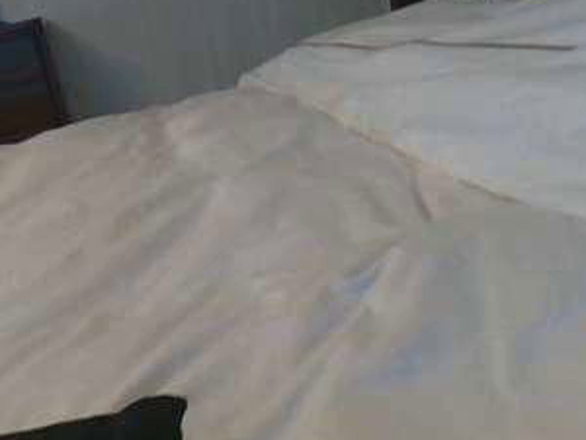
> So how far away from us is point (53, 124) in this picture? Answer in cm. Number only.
303
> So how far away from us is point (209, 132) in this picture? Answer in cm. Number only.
109
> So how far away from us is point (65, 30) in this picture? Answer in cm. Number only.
343
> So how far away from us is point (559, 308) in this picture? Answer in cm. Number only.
45
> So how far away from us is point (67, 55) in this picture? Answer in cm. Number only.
346
